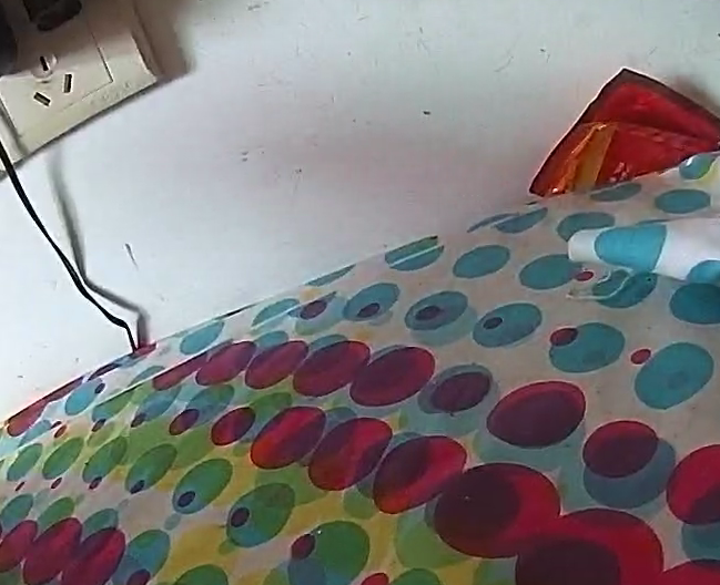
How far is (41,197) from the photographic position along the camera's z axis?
0.305 meters

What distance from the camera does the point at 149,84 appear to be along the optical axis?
0.282 m

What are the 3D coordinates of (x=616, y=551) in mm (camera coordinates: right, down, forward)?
(58, 58, 140)

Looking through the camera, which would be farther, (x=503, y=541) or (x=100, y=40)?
(x=100, y=40)

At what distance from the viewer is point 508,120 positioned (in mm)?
302

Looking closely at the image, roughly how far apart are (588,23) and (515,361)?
6.57 inches

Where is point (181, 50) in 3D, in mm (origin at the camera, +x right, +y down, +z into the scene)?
(-80, -109, 281)

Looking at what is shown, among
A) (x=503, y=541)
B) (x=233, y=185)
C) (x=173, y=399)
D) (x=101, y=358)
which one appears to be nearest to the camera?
(x=503, y=541)

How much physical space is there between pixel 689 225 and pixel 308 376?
145mm

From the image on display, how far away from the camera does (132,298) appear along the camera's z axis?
33.5cm

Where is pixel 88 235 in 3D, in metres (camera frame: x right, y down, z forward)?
(-0.132, -0.034, 0.317)

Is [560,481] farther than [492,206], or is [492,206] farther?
[492,206]

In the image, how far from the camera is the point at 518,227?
29.4 cm

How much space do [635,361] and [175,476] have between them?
0.539ft

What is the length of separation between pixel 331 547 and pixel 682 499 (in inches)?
3.73

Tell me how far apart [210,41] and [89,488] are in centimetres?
19.1

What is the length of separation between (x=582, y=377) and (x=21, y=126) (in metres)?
0.261

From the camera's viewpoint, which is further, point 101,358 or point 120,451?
point 101,358

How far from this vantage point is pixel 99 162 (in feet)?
0.986

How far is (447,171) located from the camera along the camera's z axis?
1.027 feet

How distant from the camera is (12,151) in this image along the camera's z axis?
0.287 m

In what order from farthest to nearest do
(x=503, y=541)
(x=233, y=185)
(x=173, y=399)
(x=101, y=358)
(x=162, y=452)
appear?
1. (x=101, y=358)
2. (x=233, y=185)
3. (x=173, y=399)
4. (x=162, y=452)
5. (x=503, y=541)

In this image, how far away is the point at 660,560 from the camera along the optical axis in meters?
0.133
